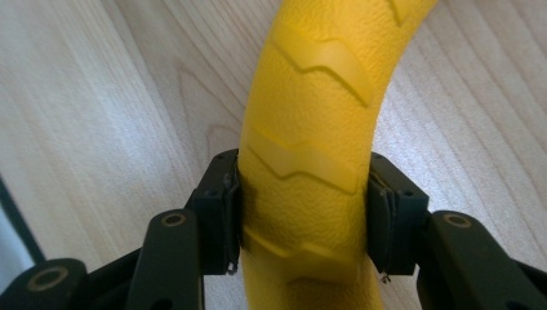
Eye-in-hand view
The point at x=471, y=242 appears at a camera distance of 5.9 centimetres.
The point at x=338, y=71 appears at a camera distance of 6.3 centimetres.
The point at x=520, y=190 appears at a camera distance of 10.6 centimetres.
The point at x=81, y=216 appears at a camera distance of 12.5 centimetres.
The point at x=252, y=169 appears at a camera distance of 7.2 centimetres.
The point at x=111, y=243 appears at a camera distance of 12.4 centimetres.
